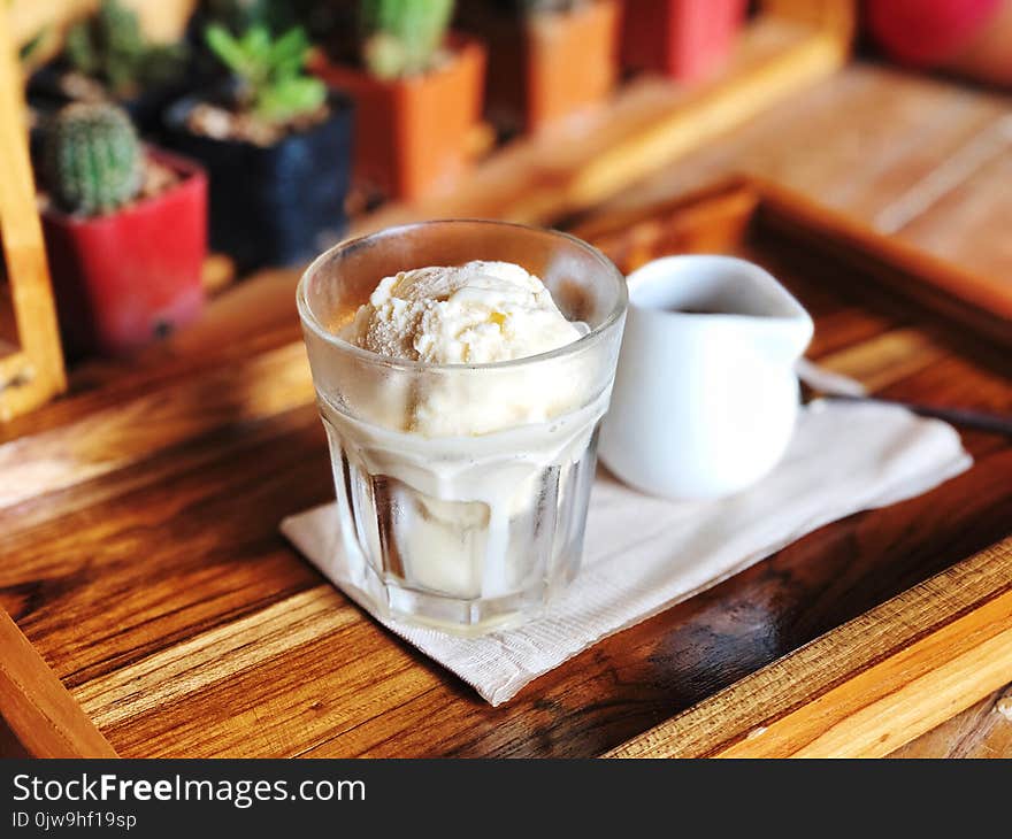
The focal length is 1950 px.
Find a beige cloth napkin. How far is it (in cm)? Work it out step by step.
Location: (679, 539)
Edges: (403, 637), (955, 441)
Apparent span = √((955 - 403)² + (637 - 441)²) = 586 px
Actual span ≈ 16.2 cm
Distance from the camera = focal length × actual span / apparent span = 1950 × 16.2 / 586 = 53.9 cm
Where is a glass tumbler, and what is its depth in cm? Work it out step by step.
Location: (464, 431)
Edges: (460, 631), (467, 221)
Apparent span = √((467 - 460)² + (631 - 221)²) = 410 px
Actual span ≈ 10.4 cm
Distance from the camera = focal length × actual span / apparent span = 1950 × 10.4 / 410 = 49.5 cm
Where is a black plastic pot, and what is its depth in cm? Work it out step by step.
Location: (274, 186)
Edges: (168, 143), (343, 202)
Apparent span = √((343 - 168)² + (202 - 143)²) = 185 px
Actual span ≈ 6.7 cm
Distance from the camera = focal length × actual span / apparent span = 1950 × 6.7 / 185 = 70.6 cm
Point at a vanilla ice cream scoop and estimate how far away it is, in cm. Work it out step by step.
Location: (461, 316)
Edges: (355, 316), (572, 323)
Apparent span = √((572 - 355)² + (323 - 316)²) = 217 px
Actual span ≈ 5.3 cm
Distance from the camera = focal length × actual span / apparent span = 1950 × 5.3 / 217 = 47.6 cm
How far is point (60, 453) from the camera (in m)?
0.560
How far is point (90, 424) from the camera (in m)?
0.566
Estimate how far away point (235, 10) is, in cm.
77.8
